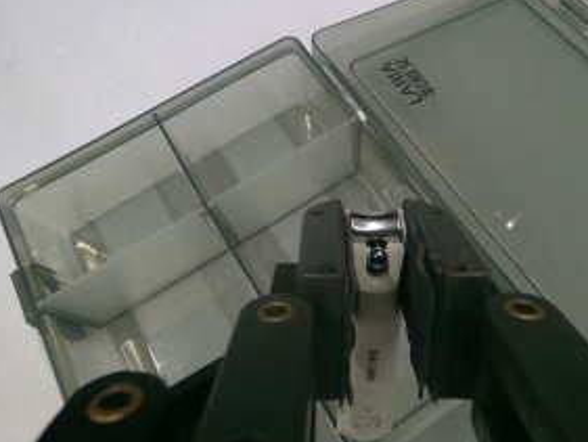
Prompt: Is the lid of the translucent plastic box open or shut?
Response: The lid is open.

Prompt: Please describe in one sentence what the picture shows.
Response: A dark two-fingered gripper holds a small pale object with a shiny metal end above a translucent, compartmented plastic box on a white surface.

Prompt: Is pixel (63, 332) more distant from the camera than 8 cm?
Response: yep

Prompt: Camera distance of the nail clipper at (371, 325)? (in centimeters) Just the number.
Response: 9.1

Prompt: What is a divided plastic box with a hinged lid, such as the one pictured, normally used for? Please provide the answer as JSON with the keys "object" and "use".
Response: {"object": "divided plastic box", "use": "storing and sorting small items in separate compartments"}

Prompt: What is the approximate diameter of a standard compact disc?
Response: About 12 centimetres.

